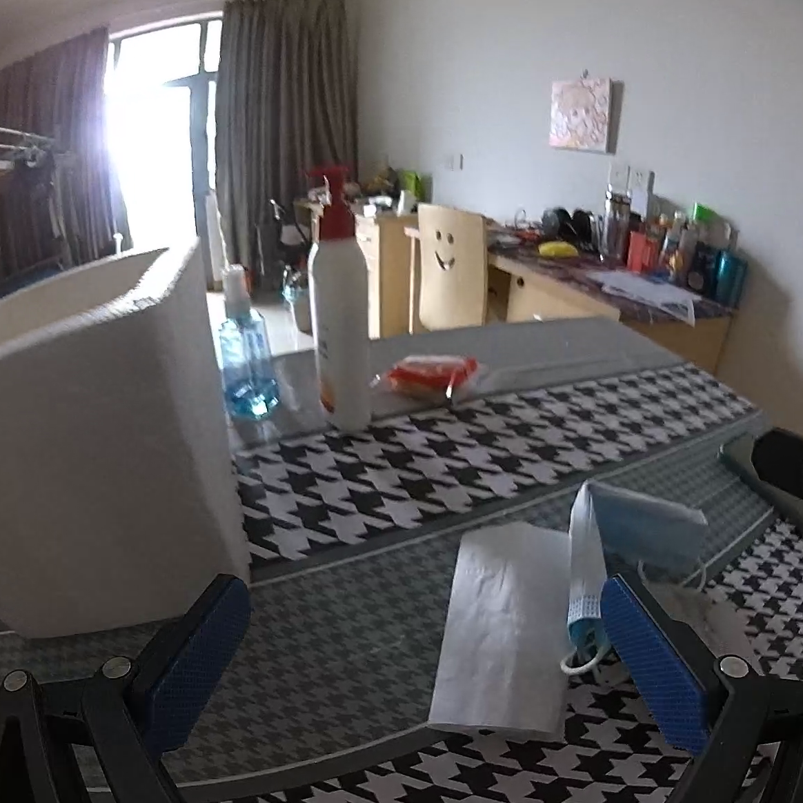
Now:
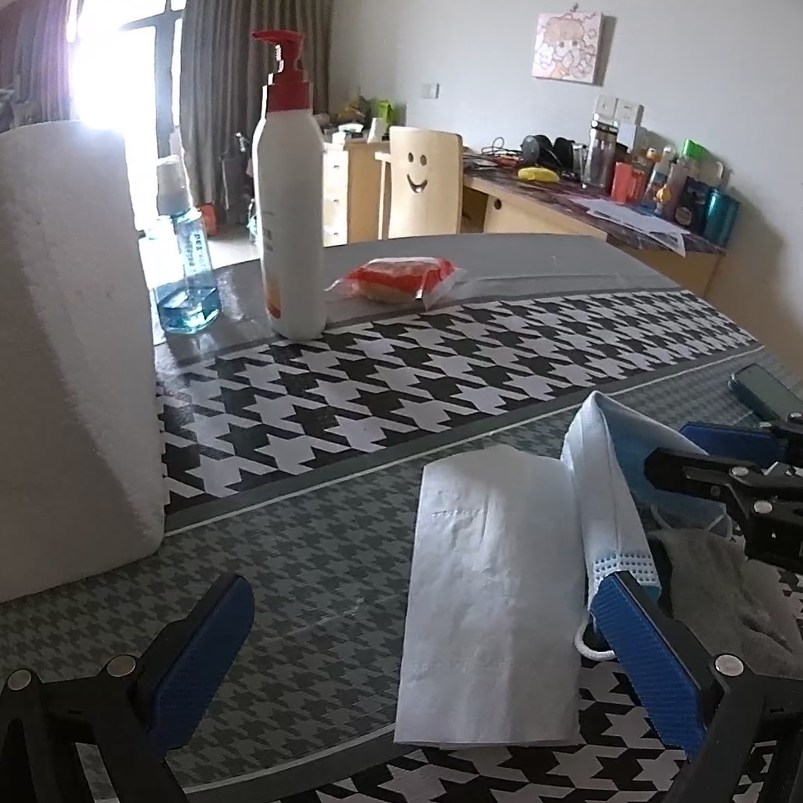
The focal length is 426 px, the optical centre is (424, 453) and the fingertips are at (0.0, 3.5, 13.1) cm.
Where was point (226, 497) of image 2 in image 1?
[298, 560]
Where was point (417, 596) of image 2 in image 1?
[451, 628]
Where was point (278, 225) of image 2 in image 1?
[332, 338]
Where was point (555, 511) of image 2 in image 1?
[556, 569]
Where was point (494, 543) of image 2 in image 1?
[509, 591]
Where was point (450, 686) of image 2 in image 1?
[468, 690]
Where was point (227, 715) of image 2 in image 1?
[300, 716]
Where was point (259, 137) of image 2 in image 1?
[313, 257]
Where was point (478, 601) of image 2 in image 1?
[493, 631]
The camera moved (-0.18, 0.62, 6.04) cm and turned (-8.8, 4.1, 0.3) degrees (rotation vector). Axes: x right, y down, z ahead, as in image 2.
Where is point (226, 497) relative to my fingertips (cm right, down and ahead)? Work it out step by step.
Match in image 1: (298, 560)
Lens distortion: too large to triangulate
Estimated depth ≈ 17.3 cm
Right of the camera ≈ -8.7 cm
Down from the camera ≈ 2.0 cm
Offset = (right, down, depth) - fingertips = (-8.7, 2.0, 17.3) - (0.0, 3.5, 13.1) = (-8.7, -1.5, 4.2) cm
Between the fingers? no
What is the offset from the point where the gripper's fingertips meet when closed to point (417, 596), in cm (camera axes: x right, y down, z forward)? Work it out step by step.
Match in image 1: (451, 628)
Lens distortion: too large to triangulate
Estimated depth ≈ 13.9 cm
Right of the camera ≈ -0.2 cm
Down from the camera ≈ 4.9 cm
Offset = (right, down, depth) - fingertips = (-0.2, 4.9, 13.9) - (0.0, 3.5, 13.1) = (-0.2, 1.4, 0.8) cm
Between the fingers? maybe
